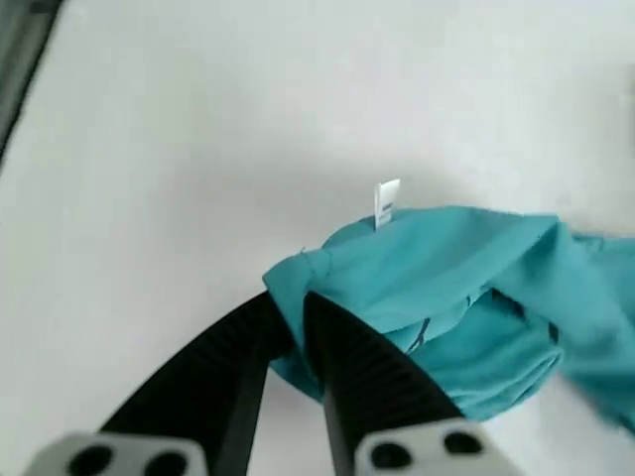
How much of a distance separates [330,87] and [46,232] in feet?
0.779

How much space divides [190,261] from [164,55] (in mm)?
154

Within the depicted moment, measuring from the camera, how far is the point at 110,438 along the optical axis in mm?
75

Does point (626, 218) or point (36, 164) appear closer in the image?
point (626, 218)

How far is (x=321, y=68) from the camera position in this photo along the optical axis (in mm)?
304

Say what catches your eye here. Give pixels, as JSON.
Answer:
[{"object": "teal shirt", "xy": [446, 288]}, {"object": "small white label", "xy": [386, 201]}]

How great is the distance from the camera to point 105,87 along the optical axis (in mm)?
342

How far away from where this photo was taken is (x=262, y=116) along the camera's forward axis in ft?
1.021

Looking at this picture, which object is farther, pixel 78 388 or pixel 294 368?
pixel 78 388

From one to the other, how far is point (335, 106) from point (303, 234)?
88mm

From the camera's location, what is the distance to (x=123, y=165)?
0.333m

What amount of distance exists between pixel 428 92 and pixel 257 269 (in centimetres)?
15.8

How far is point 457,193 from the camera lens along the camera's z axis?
27.4 cm

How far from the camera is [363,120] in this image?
29.4cm

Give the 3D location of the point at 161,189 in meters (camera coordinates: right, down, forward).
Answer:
(-0.104, -0.030, 0.324)

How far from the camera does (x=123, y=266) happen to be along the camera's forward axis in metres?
0.325

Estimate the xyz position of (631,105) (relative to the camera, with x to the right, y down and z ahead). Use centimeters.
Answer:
(18.5, -7.2, 25.6)
